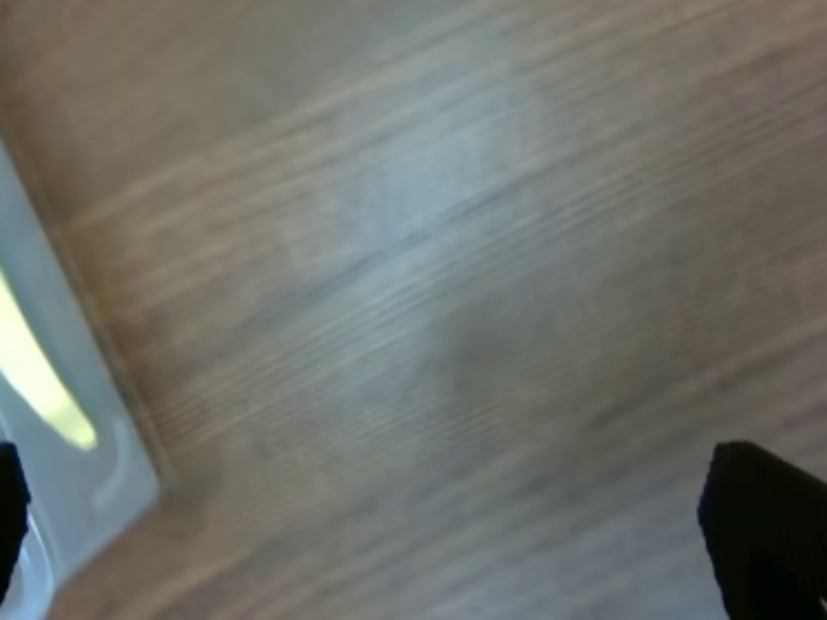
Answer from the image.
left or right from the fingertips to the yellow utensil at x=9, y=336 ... Left.
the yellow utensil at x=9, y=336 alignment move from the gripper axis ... Left 153 millimetres, then down 107 millimetres.
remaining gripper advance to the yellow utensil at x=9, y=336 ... 193 millimetres.
